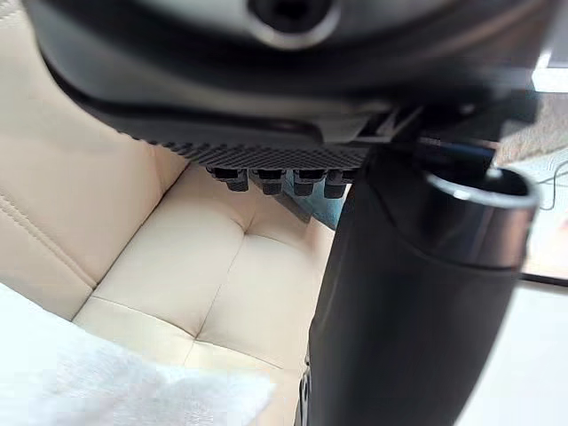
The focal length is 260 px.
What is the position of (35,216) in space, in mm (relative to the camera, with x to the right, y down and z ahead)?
(-304, -13, 307)

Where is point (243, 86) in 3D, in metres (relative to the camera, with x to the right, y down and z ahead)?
(-0.010, -0.026, 0.048)

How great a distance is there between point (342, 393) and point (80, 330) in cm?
24.1

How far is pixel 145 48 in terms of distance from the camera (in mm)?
45

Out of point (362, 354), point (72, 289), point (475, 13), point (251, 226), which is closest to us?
point (475, 13)

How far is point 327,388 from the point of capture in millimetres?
71

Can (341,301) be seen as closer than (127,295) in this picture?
Yes

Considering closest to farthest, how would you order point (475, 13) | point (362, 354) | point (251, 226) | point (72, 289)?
point (475, 13) → point (362, 354) → point (72, 289) → point (251, 226)

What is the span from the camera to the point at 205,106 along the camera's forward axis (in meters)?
0.05

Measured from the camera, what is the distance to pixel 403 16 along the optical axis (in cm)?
4.0

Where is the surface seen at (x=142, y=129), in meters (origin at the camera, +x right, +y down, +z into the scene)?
(-0.034, -0.022, 0.059)

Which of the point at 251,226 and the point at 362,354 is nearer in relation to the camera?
the point at 362,354

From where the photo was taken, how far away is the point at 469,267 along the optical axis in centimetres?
4.9

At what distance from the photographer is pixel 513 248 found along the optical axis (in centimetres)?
4.9

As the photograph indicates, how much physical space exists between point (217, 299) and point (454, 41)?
0.51m

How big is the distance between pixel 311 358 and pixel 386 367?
0.03 meters

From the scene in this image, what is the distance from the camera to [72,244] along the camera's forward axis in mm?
375

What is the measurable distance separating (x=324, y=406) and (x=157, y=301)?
454 mm

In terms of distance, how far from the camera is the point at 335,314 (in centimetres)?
6.8

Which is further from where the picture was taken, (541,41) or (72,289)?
(72,289)

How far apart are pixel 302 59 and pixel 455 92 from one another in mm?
29

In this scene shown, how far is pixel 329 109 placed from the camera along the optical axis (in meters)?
0.05

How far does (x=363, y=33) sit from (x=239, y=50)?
2.0cm
